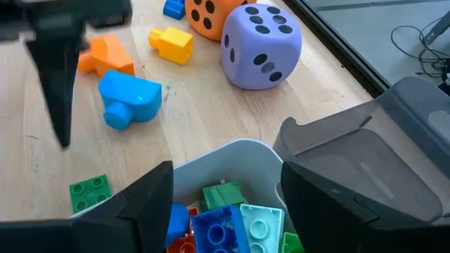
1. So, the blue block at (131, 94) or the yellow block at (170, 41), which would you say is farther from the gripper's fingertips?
the yellow block
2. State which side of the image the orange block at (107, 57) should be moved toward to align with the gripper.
right
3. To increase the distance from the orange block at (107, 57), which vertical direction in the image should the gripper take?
down
